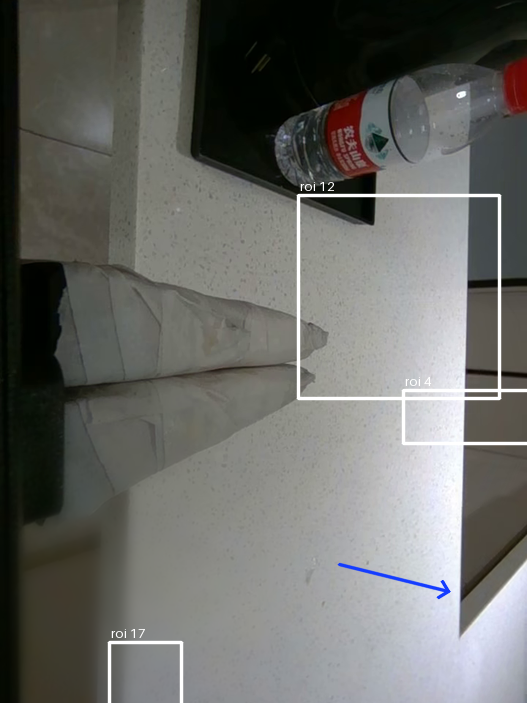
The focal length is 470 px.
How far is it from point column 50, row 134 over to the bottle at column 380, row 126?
approx. 0.969 m
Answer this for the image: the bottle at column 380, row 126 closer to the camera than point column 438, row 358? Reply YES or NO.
YES
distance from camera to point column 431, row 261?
approx. 0.645 m
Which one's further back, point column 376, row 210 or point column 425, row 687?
point column 425, row 687
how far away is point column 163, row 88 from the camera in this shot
approx. 0.337 m
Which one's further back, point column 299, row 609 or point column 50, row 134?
point column 50, row 134
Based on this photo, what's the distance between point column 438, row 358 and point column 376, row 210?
approx. 0.245 m
